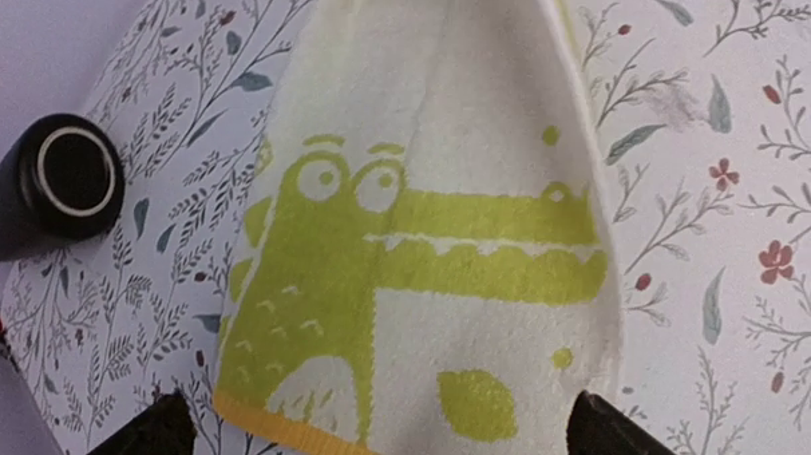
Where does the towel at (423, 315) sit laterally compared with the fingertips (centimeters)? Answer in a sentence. With respect to the gripper tips, the lateral displacement of the towel at (423, 315) is 1.9 centimeters right.
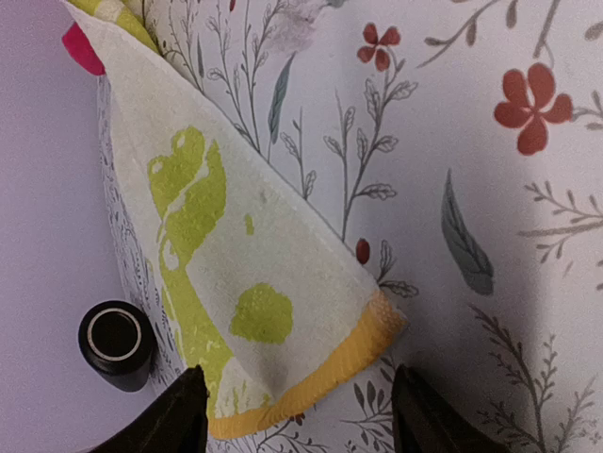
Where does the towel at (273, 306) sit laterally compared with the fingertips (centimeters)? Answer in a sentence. With respect to the gripper tips, the lateral displacement of the towel at (273, 306) is 1.1 centimeters left.
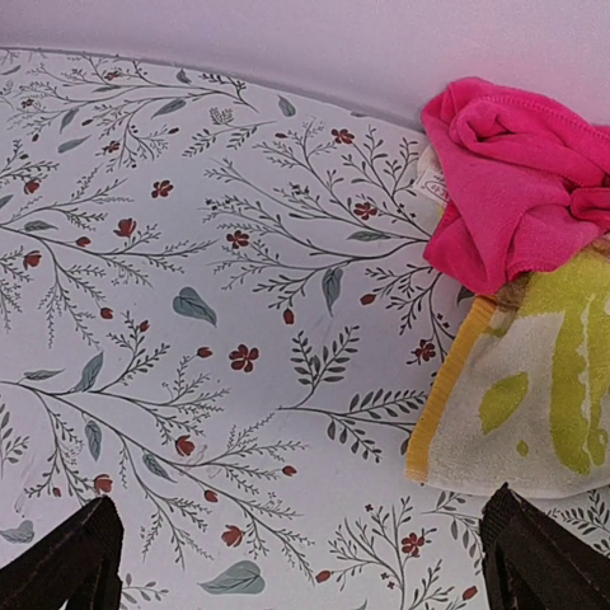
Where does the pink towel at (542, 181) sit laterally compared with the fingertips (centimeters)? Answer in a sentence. With respect to the gripper tips, the lateral displacement of the pink towel at (542, 181) is 16.0 centimeters right.
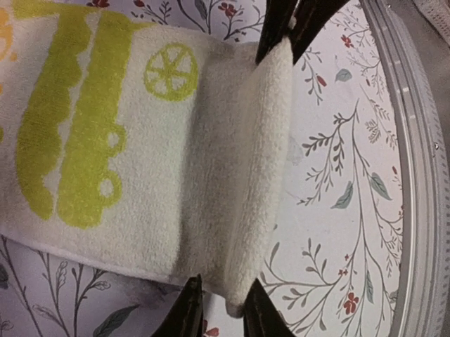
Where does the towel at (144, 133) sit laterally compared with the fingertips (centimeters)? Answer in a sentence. With respect to the gripper tips, the lateral displacement of the towel at (144, 133) is 3.6 centimeters left.
